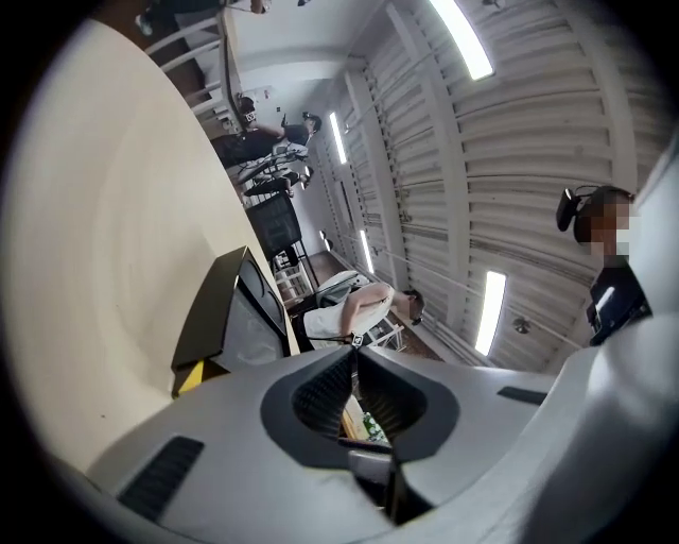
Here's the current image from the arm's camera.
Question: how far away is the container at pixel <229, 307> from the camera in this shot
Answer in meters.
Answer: 0.16

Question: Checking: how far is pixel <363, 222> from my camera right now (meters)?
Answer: 4.54

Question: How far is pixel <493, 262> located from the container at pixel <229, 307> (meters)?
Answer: 2.42

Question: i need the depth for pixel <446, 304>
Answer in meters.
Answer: 2.73

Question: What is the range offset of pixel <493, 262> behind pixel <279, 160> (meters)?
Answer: 0.22

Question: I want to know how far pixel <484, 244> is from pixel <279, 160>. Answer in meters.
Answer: 2.57

